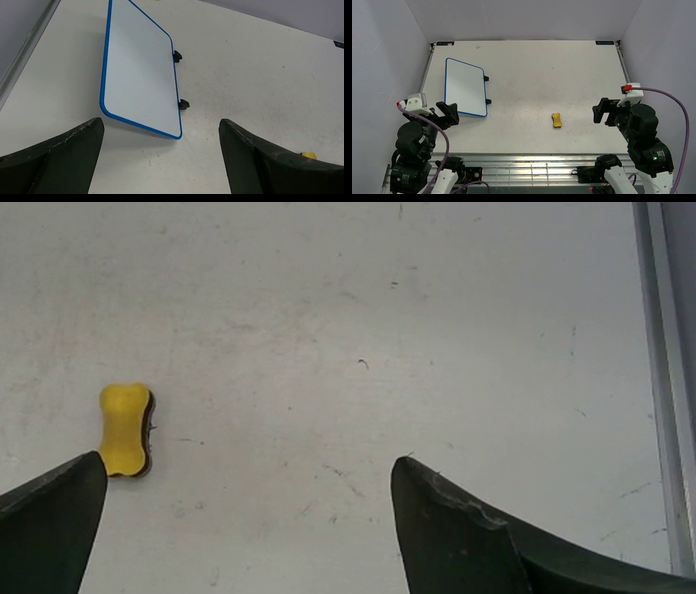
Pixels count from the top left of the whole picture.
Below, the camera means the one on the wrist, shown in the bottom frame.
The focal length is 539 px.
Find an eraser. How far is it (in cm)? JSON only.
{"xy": [124, 430], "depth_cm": 40.6}
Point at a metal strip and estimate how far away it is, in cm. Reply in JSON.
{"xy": [652, 319], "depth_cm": 41.2}
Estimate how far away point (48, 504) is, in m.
0.115
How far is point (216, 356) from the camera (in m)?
0.435
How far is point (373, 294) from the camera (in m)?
0.438
